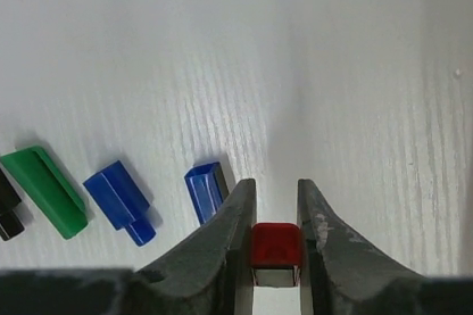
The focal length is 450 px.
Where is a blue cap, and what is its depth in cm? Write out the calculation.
Location: (113, 189)
Opposite edges: (100, 171), (148, 241)
Size in the image = √((148 − 100)² + (241 − 171)²) = 85 px
Real size ≈ 3.4 cm
Depth = focal length × real size ÷ size in the image = 450 × 3.4 ÷ 85 = 18.0 cm
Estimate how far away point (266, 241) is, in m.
0.113
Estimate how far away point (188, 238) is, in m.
0.095
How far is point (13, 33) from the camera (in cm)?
16.7
